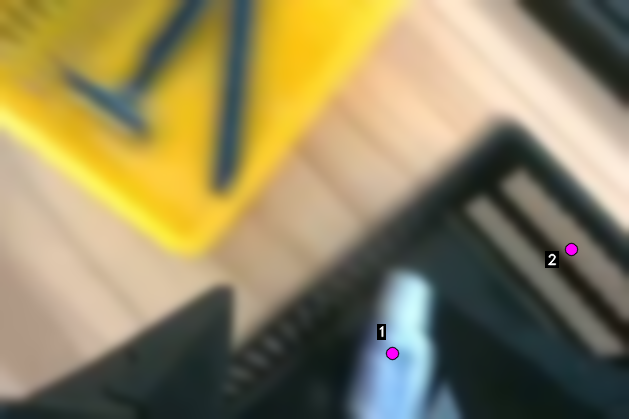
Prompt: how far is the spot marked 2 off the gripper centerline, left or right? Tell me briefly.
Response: Roughly 3.2 inches right for the spot marked 2.

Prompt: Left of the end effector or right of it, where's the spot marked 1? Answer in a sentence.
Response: I'm going with right.

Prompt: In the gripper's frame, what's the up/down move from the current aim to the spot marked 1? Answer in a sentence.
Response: Nudge it 1.5 inches down.

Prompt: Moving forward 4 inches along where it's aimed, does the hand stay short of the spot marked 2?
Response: no

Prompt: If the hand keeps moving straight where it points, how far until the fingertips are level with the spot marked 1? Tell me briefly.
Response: About 1.4 inches along the axis.

